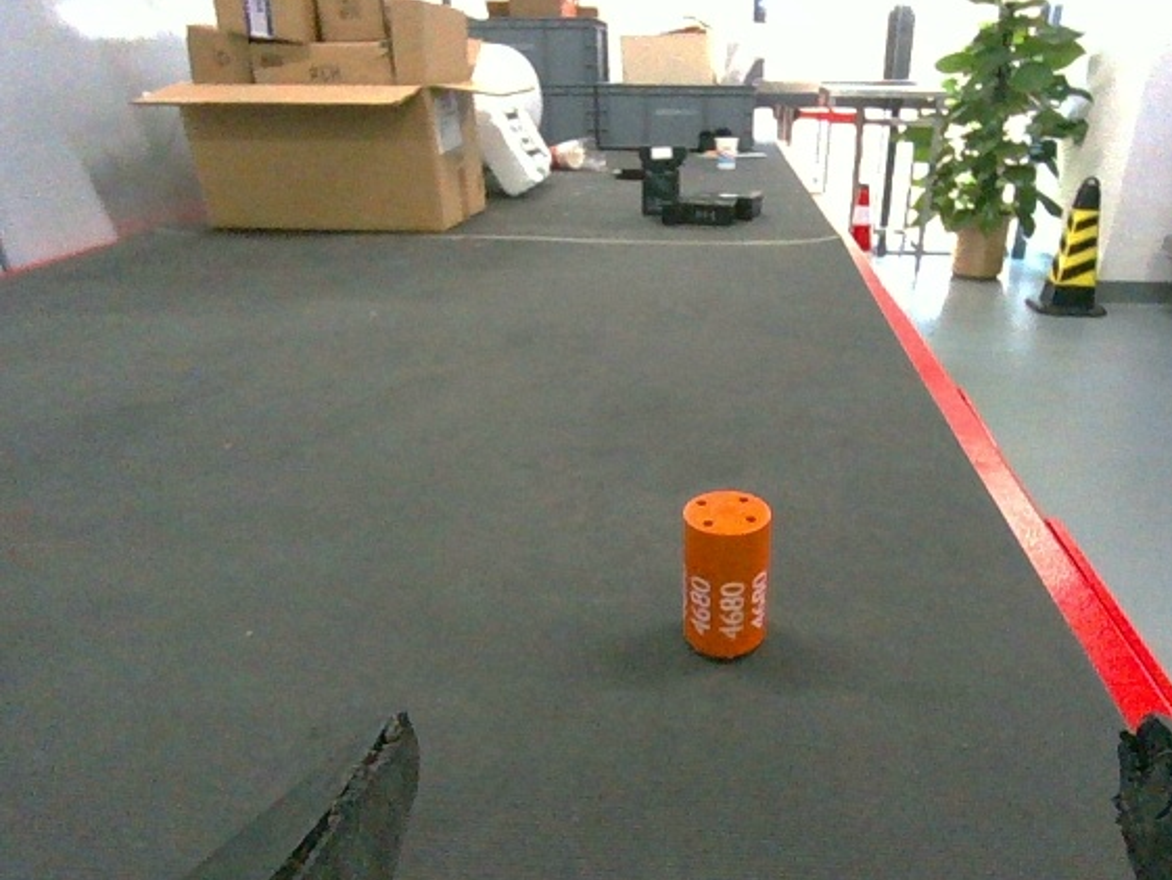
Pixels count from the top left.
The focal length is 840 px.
The physical length of the orange cylinder comes to roughly 8.8 cm.
Measured across, the orange cylinder comes to 4.3 cm.
Given the red strip and the orange cylinder, the farther one from the lens is the red strip.
